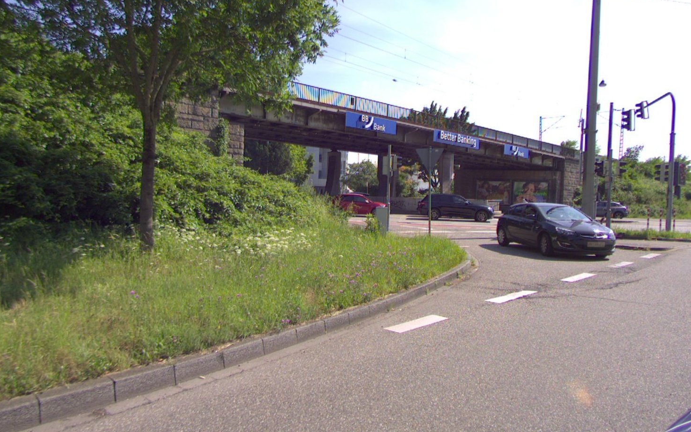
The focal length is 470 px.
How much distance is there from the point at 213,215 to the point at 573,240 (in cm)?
947

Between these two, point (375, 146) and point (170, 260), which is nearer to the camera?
point (170, 260)

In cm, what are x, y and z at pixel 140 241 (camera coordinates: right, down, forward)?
(-350, 42, 769)

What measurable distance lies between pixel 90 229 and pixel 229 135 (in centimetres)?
1572

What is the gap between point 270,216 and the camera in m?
12.1

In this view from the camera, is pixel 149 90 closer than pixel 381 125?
Yes

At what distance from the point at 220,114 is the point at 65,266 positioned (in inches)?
741

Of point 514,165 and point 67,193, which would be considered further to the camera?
point 514,165

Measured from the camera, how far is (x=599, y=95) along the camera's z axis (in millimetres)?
21501

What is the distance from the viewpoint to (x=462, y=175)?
55.7 metres

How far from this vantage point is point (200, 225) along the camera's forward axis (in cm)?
1033

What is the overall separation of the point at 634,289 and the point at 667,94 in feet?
60.3

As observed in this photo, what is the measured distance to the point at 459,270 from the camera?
983 cm

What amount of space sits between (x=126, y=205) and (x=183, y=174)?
431 cm

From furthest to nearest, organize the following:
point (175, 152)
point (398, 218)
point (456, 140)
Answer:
point (456, 140) > point (398, 218) > point (175, 152)

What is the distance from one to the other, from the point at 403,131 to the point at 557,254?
22466 mm

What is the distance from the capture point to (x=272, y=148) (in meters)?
58.0

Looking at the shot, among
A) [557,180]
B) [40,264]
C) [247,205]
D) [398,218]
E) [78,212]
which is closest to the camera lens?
[40,264]

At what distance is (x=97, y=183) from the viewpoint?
30.0 feet

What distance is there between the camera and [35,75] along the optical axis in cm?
666

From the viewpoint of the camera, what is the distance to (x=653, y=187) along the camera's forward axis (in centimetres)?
5899

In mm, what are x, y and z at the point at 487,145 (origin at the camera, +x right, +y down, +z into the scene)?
(12013, -5798, 41352)

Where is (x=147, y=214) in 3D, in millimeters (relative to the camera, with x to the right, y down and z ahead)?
(-3342, -14, 7616)
